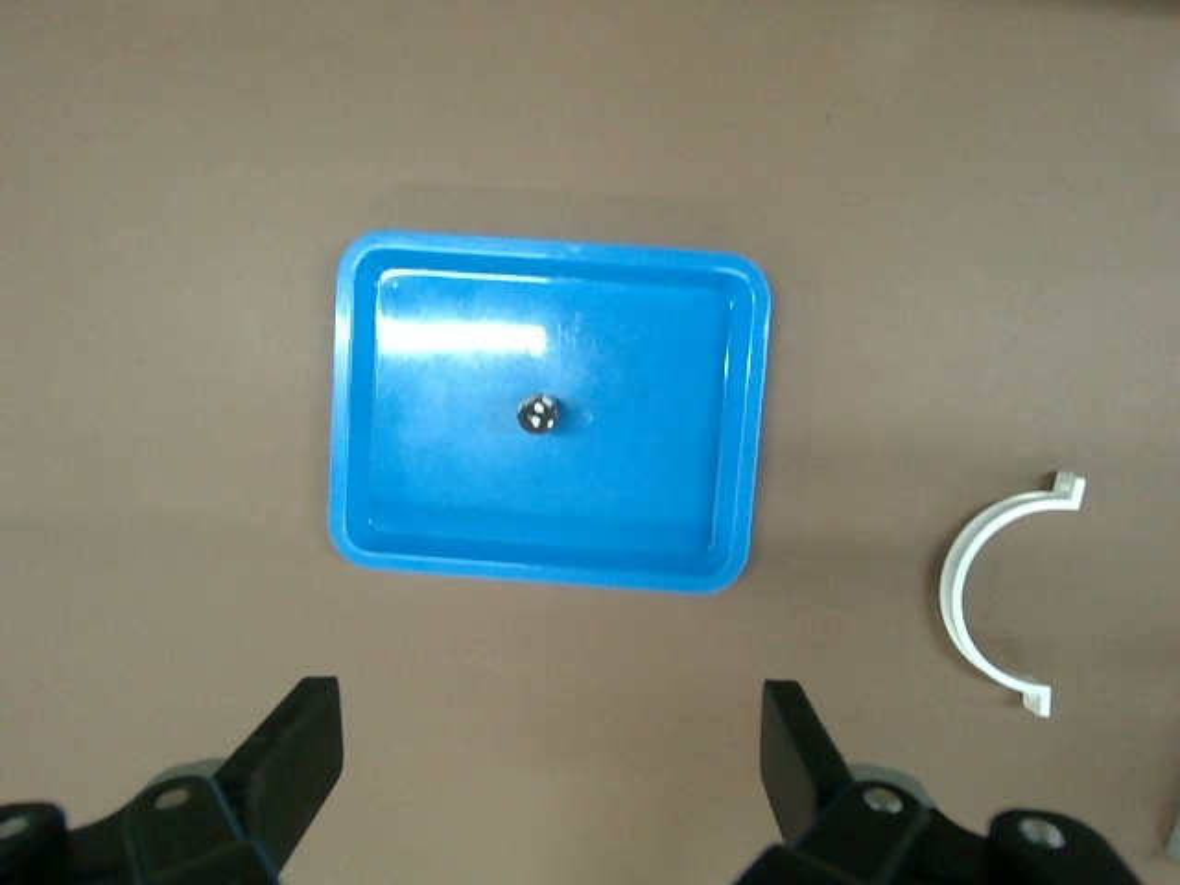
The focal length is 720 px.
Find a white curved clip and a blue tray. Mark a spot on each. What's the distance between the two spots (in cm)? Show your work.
White curved clip: pixel (1066, 493), depth ≈ 55.7 cm
Blue tray: pixel (613, 480), depth ≈ 58.6 cm
Gap across the image ≈ 35.6 cm
Depth gap = 58.6 - 55.7 = 2.9 cm
Distance = √(gap across the image² + depth gap²) = √(35.6² + 2.9²) = 35.7 cm
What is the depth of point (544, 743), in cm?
60.9
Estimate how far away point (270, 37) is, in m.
0.557
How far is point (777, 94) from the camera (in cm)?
55.6
